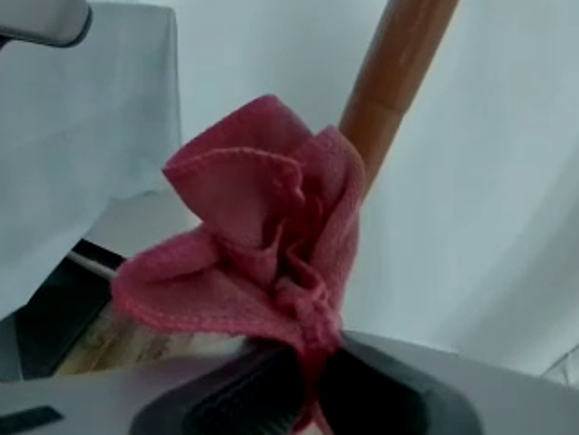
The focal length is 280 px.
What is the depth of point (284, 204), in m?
0.10
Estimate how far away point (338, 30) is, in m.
0.34
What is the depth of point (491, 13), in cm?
28.3
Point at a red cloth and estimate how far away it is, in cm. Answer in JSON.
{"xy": [277, 193], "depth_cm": 9.9}
